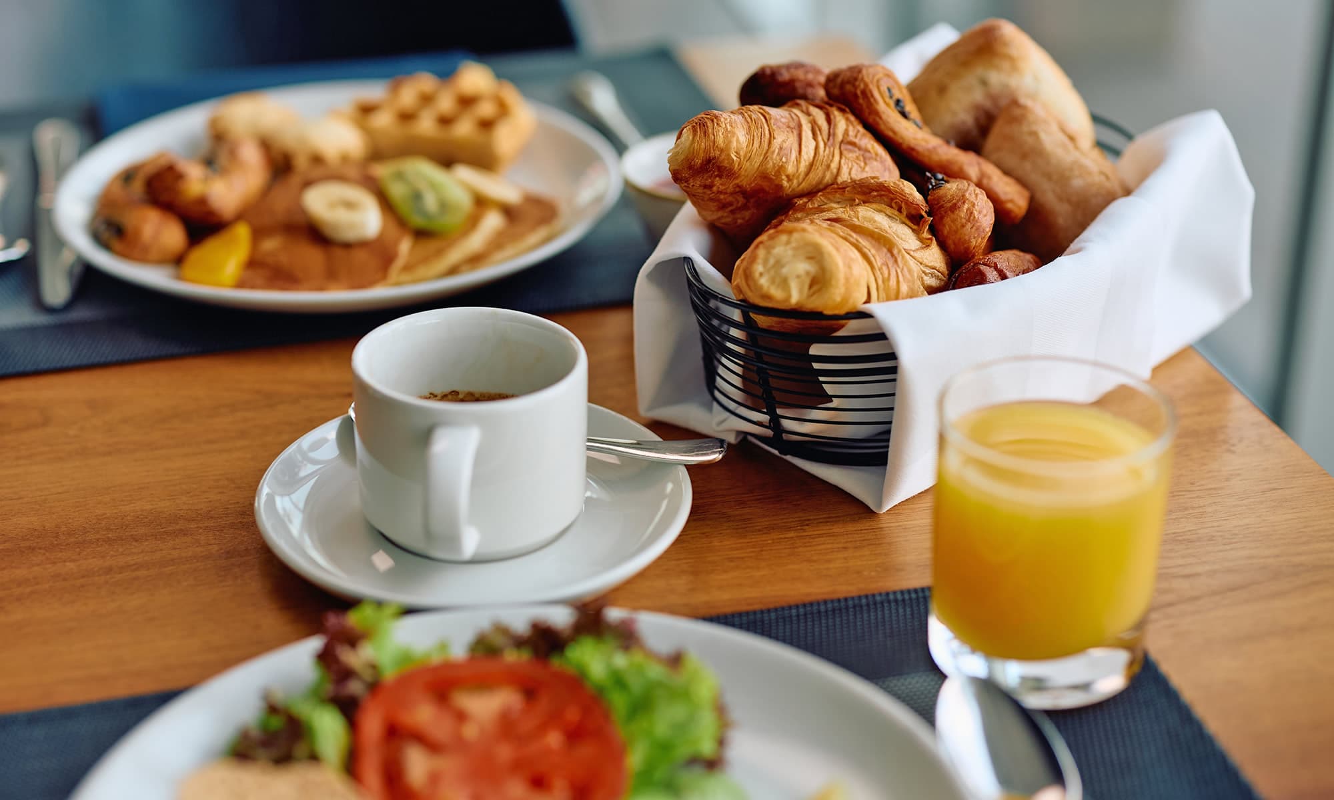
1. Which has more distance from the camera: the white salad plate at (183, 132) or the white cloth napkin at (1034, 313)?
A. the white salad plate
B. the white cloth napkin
A
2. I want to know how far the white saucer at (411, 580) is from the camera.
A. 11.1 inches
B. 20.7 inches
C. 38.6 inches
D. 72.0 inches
B
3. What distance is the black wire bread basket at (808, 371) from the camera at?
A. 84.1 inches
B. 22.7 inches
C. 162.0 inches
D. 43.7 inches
B
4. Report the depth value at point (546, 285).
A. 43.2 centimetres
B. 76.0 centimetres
B
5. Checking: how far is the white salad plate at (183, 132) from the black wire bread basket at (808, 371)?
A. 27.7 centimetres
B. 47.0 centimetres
B
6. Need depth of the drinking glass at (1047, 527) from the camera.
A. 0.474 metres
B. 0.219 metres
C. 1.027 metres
A
